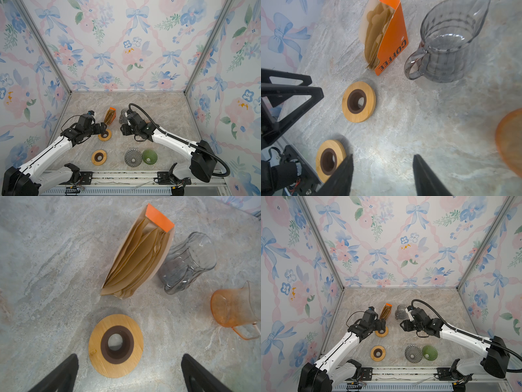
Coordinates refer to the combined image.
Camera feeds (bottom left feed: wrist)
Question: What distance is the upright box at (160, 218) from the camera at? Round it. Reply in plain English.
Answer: Maybe 17 cm.

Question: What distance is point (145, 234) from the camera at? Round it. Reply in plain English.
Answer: Maybe 17 cm.

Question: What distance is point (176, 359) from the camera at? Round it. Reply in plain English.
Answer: Maybe 25 cm.

